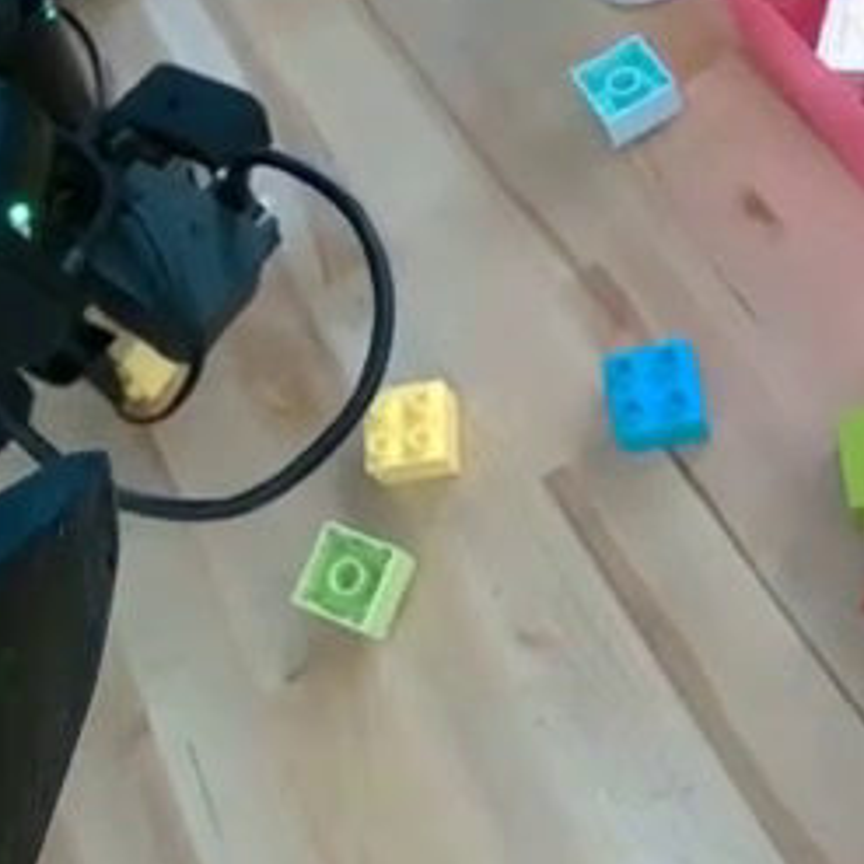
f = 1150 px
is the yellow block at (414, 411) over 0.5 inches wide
yep
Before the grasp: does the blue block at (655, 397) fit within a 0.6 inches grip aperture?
nope
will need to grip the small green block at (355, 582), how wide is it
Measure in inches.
1.4
